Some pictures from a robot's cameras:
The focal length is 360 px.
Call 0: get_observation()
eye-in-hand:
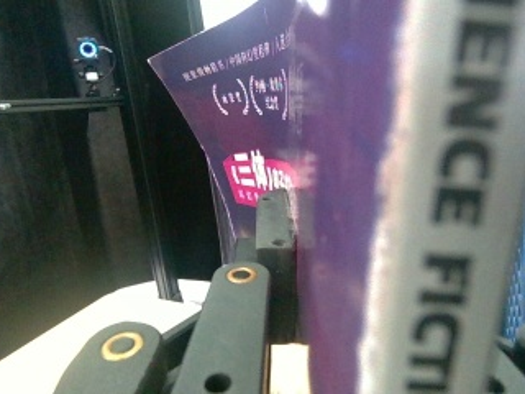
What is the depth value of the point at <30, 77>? 1.27 m.
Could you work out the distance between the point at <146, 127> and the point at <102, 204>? 0.38 m.
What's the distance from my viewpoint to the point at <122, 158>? 1.60 m.
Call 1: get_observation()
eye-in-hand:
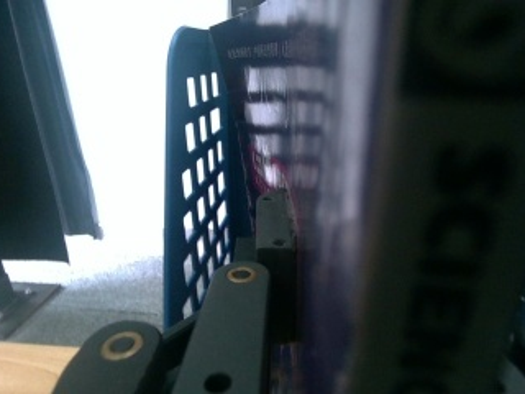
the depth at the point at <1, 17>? 1.05 m.
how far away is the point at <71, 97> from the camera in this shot 1.55 m.
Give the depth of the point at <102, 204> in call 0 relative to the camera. 1.55 m.
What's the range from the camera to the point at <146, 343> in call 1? 0.06 m.
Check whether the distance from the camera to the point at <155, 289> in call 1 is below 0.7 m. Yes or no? No.
